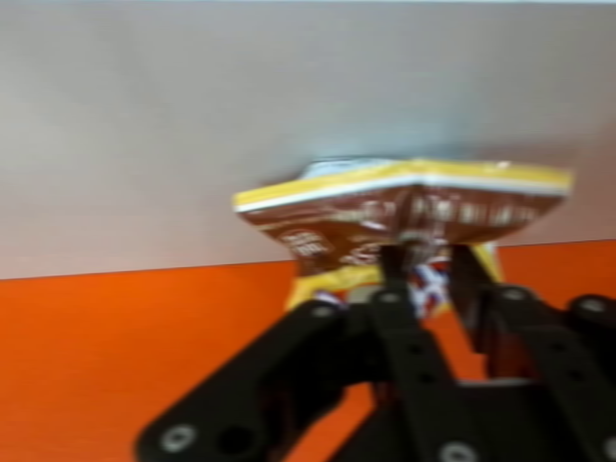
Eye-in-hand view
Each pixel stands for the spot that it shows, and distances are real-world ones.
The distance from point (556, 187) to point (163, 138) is 14.0 centimetres.
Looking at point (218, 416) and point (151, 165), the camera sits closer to point (218, 416).
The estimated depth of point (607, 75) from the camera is 15.7 centimetres.
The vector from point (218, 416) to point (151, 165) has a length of 13.0 centimetres.
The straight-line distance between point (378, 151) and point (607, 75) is 8.7 centimetres.
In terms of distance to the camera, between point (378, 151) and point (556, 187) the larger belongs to point (378, 151).
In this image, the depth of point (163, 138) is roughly 17.5 centimetres.
